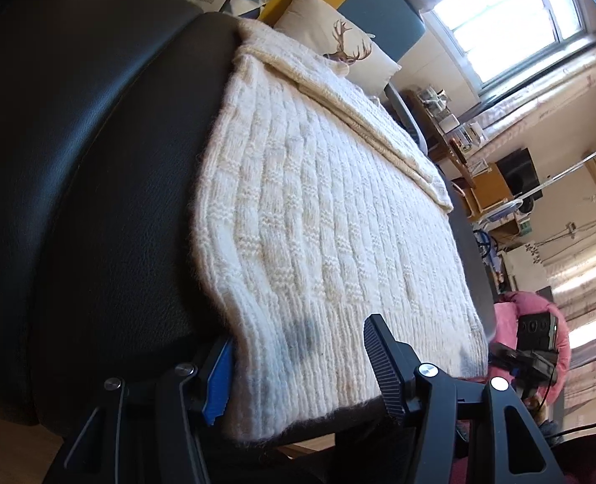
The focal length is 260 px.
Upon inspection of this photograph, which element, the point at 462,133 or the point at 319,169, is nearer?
the point at 319,169

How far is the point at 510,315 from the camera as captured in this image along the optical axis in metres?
1.11

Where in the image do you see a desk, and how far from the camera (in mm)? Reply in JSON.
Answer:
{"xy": [440, 139], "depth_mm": 1052}

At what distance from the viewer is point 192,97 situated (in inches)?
6.60

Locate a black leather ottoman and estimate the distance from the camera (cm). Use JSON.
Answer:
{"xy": [90, 183], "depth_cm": 10.1}

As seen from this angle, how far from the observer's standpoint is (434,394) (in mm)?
58

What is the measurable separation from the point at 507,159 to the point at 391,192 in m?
2.39

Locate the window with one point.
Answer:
(513, 19)

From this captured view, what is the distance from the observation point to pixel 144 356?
0.278ft

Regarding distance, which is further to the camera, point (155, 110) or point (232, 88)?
point (232, 88)

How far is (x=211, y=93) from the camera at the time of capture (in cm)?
18.1

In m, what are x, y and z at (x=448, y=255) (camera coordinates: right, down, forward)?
(0.228, 0.018, 0.341)

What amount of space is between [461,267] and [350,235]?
0.30 m

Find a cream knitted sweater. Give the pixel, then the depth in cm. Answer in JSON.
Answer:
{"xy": [329, 208], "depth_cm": 18.4}

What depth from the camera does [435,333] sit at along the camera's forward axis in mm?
223

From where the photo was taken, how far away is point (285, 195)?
0.16 meters

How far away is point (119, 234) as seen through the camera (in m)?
0.10

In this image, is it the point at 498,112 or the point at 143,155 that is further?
the point at 498,112

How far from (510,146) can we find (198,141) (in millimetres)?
2452

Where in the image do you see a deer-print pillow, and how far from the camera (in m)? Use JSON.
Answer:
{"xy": [342, 53], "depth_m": 0.686}

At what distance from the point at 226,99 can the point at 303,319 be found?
0.16 m

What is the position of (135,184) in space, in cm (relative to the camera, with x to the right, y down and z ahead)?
(-8.7, -3.2, 11.5)
